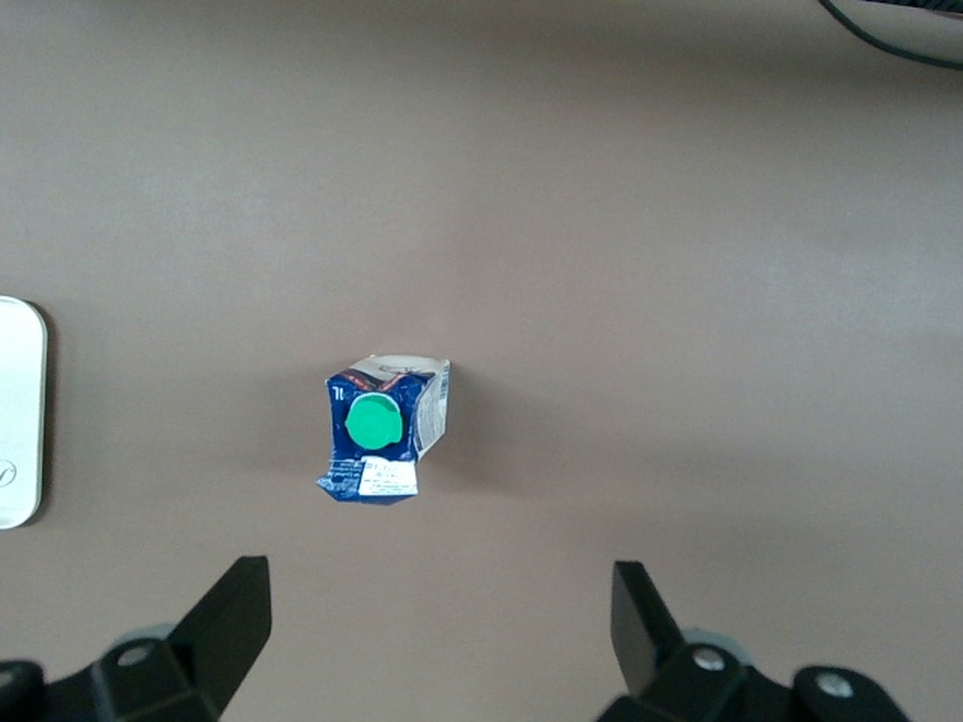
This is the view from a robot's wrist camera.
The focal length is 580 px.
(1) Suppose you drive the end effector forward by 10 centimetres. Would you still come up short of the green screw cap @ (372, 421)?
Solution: yes
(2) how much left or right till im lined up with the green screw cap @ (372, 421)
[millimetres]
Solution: I'd say 54 millimetres left.
